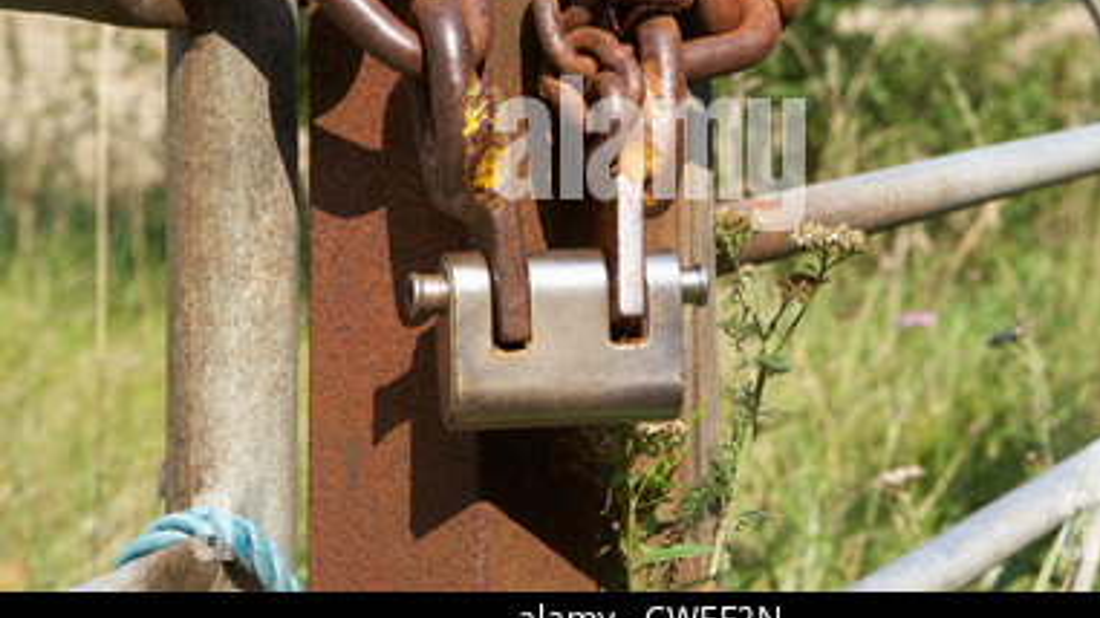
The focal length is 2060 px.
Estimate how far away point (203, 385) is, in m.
0.701
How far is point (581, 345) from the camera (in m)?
0.658
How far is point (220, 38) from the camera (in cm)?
69.8
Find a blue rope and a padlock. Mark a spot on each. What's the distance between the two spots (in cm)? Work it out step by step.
Blue rope: pixel (217, 535), depth: about 68.1 cm
Padlock: pixel (558, 342), depth: about 65.6 cm
Offset across the image: about 13.2 cm
Depth offset = 68.1 - 65.6 = 2.5 cm
Distance = sqrt(offset across the image^2 + depth offset^2) = sqrt(13.2^2 + 2.5^2) = 13.4 cm
